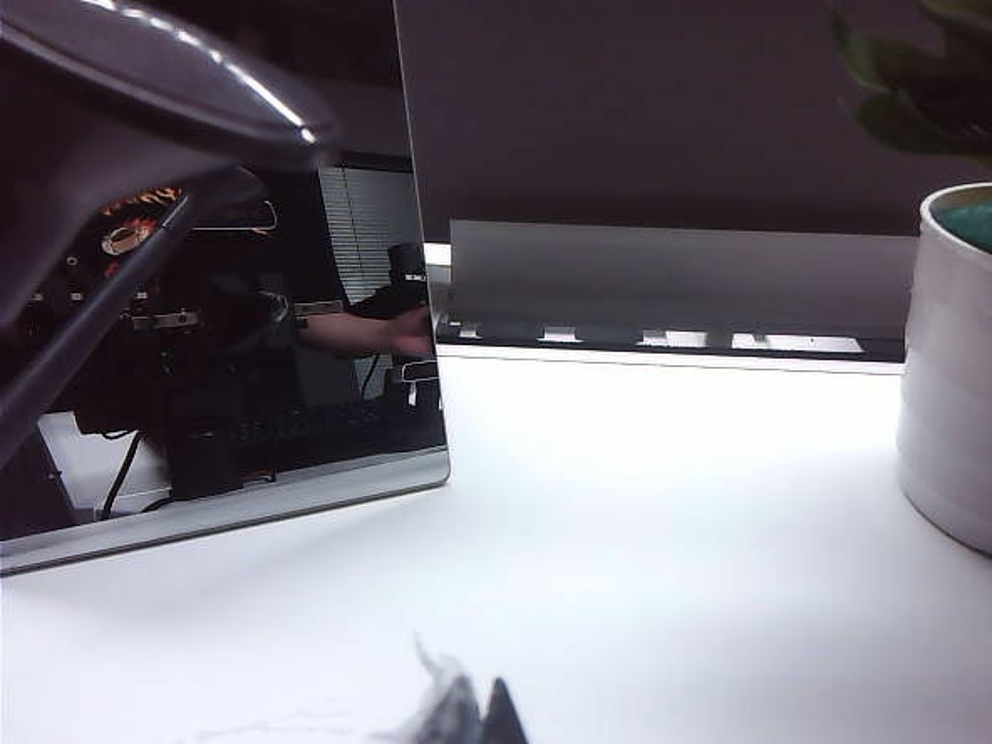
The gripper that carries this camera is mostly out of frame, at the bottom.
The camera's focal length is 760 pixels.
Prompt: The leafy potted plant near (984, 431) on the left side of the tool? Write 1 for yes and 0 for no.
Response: 0

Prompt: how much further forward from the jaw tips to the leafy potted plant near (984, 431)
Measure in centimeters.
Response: 20.4 centimeters.

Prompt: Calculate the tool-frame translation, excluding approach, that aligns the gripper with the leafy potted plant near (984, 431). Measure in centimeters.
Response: 18.4 centimeters right, then 8.1 centimeters down.

